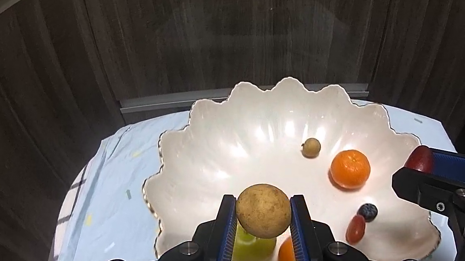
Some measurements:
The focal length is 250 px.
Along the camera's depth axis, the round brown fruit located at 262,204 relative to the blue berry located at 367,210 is closer.
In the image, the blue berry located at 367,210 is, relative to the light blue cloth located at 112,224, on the right.
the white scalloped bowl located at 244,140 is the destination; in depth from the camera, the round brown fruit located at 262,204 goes farther
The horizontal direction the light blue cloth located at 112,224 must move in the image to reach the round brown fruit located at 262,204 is right.
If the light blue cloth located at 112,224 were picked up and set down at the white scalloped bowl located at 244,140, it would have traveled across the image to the right.
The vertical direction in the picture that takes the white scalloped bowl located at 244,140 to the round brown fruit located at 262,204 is down.
